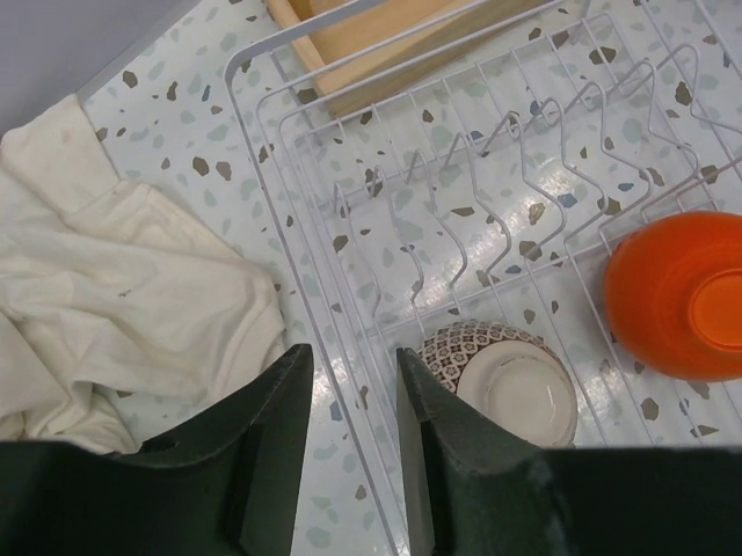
(1) If the patterned bowl at (499, 377) were pushed a little toward the right edge of the frame, would it get farther from the centre?
Solution: yes
(2) Ignoring the half of the frame that the orange bowl at (677, 294) is in, which half remains to look at, left or right?
Solution: left
(3) For the part of the patterned bowl at (499, 377) to be kept by the crop, which half of the frame should be trimmed off, right or left?
Solution: left
